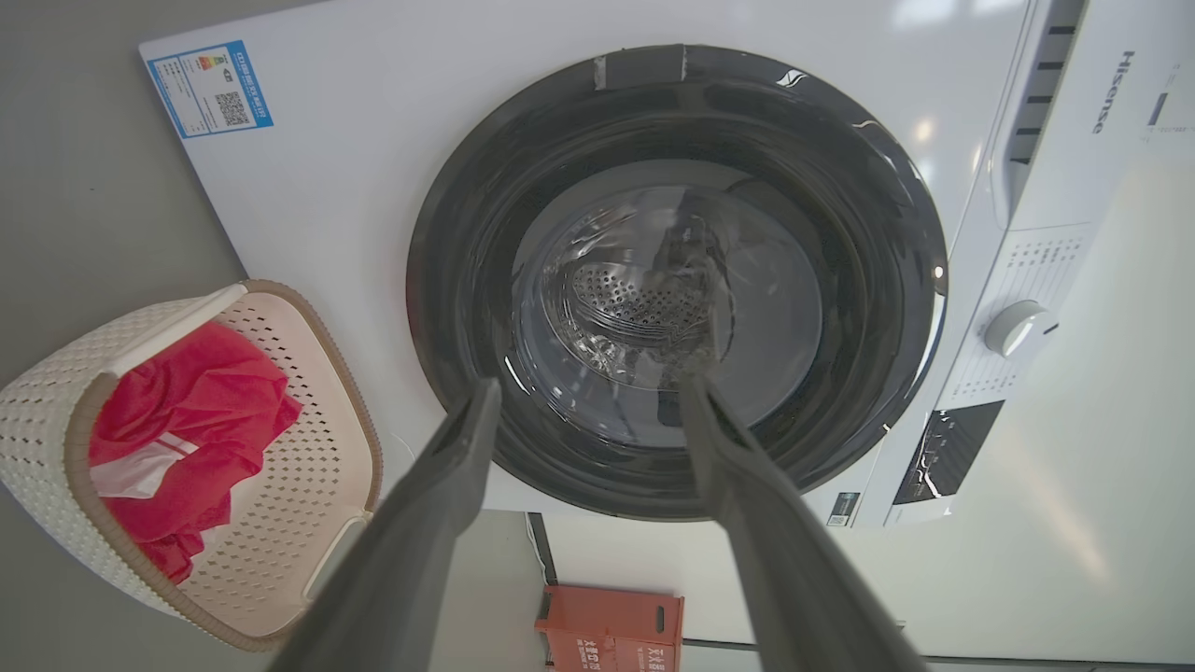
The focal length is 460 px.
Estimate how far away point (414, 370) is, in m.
0.535
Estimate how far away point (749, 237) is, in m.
0.419
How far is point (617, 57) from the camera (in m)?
0.326
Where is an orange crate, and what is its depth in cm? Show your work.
Pixel: (607, 630)
Edge pixels: (536, 628), (681, 628)
Span in the image = 681 − 536 = 145 px
Physical span ≈ 45.2 cm
Depth = focal length × physical span / span in the image = 460 × 45.2 / 145 = 143.4 cm
